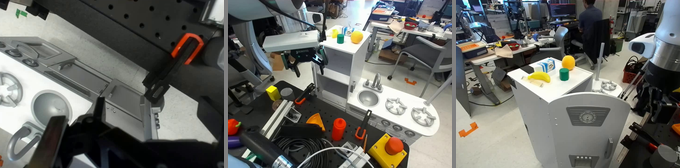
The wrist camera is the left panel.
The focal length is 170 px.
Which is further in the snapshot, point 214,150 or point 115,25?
point 115,25

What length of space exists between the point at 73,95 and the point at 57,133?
0.533 metres

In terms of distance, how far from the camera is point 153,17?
0.243m

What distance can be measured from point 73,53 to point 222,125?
100.4 centimetres

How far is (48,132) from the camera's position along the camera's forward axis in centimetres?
10.2

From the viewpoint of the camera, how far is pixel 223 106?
0.265 metres

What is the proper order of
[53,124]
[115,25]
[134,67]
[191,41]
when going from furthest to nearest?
[134,67], [115,25], [191,41], [53,124]

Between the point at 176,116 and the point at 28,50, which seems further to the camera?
the point at 176,116

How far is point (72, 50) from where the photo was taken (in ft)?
3.433

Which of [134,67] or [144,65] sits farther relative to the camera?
[134,67]

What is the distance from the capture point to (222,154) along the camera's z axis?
0.236ft

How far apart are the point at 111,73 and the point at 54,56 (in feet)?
1.138

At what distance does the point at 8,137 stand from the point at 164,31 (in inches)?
63.33

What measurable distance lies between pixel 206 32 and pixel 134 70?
0.772m

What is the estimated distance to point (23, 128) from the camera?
2.031 feet

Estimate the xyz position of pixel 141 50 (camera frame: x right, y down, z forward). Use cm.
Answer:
(4.7, -5.3, 26.8)

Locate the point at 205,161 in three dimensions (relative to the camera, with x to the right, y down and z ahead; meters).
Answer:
(0.044, 0.037, 0.078)

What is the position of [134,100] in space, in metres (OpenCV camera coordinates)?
(0.110, 0.079, 0.825)

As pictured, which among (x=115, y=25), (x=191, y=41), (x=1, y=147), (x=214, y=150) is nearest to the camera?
(x=214, y=150)

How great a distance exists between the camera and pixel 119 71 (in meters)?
1.024

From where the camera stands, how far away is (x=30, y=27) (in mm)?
1062

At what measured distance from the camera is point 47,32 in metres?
1.047

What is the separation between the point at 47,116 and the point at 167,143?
66.3cm
